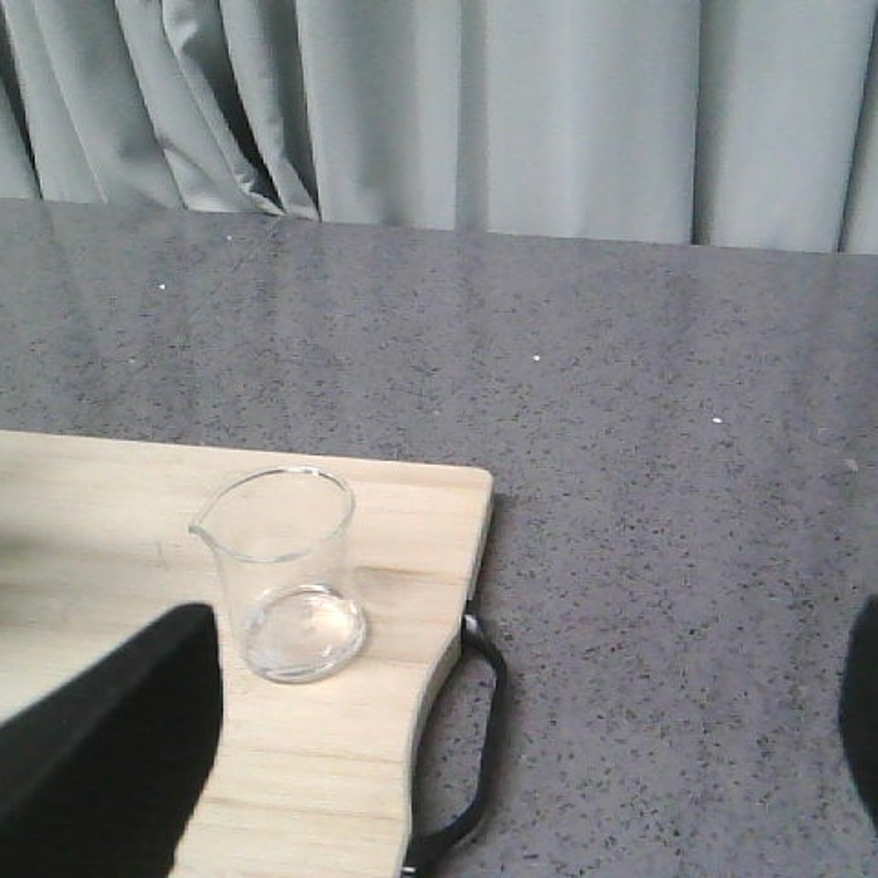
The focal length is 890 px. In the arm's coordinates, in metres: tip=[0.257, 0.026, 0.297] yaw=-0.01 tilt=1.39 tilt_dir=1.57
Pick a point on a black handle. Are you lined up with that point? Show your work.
Black handle: pixel (425, 849)
Spot straight below the gripper: below the image
Error right in the image ~ -0.042 m
Error up in the image ~ 0.080 m
Image right, in the arm's axes = (cos(yaw), sin(yaw)) = (cos(-0.01), sin(-0.01)) = (1.000, -0.010)
Image up, in the arm's axes = (-sin(yaw), cos(yaw)) = (0.010, 1.000)
Move = error right * image right + error up * image up = -0.042 * (1.000, -0.010) + 0.080 * (0.010, 1.000) = (-0.041, 0.080) m
Target = tip + move = (0.257, 0.026) + (-0.041, 0.080) = (0.216, 0.106) m
Distance to move = sqrt((-0.041)**2 + 0.080**2) = 0.090 m
Lined up (within 0.02 m)? 0.090 >= 0.02, so no
